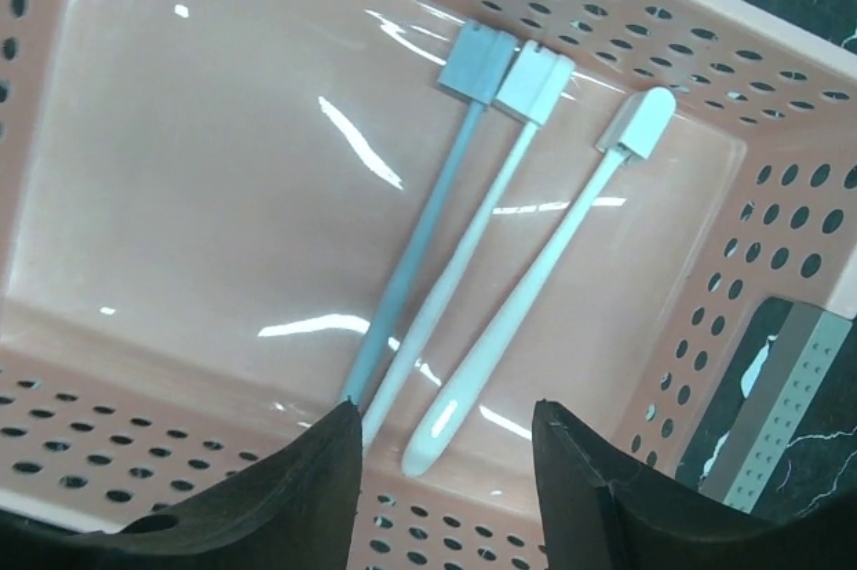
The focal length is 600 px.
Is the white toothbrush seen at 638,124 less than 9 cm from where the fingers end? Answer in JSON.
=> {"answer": false}
